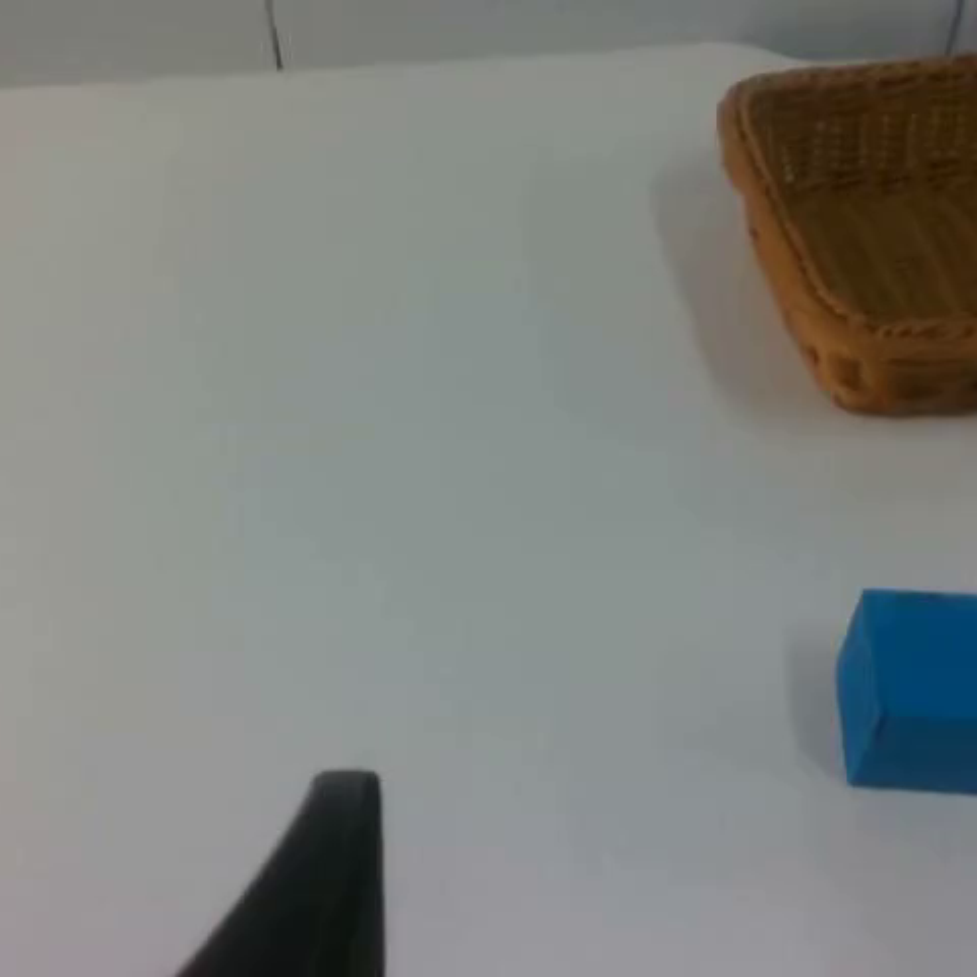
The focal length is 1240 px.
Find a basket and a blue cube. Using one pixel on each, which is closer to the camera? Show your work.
Basket: pixel (896, 367), depth ≈ 48.2 cm
Blue cube: pixel (937, 691), depth ≈ 39.6 cm
Compare the depths: 39.6 < 48.2
Answer: blue cube
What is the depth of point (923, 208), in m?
0.61
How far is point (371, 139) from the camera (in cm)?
69.5
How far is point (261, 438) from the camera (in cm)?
55.1
